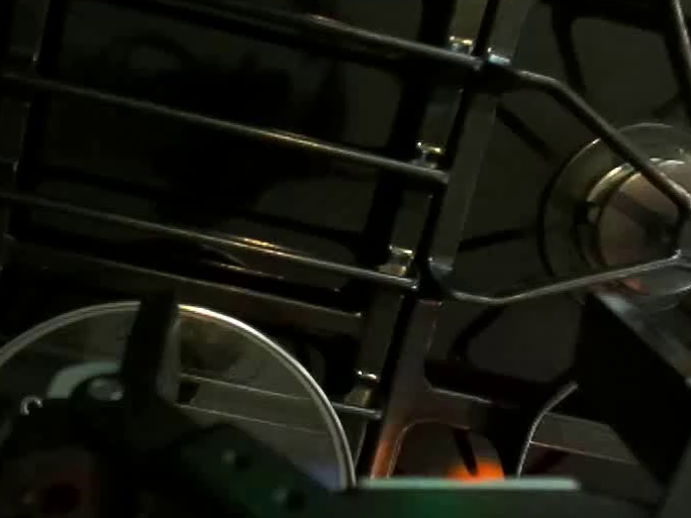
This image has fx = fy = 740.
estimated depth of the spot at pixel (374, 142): 363 mm
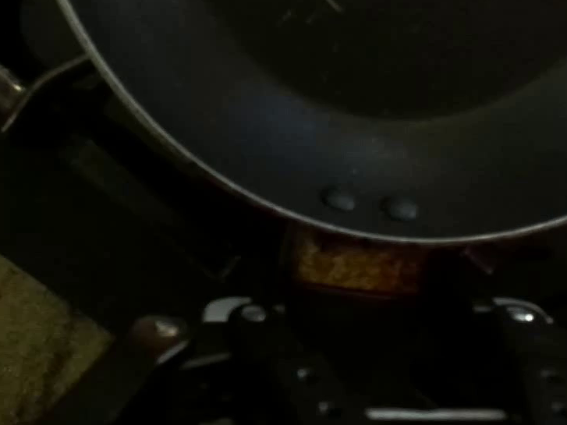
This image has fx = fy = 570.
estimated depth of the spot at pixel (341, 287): 157 mm
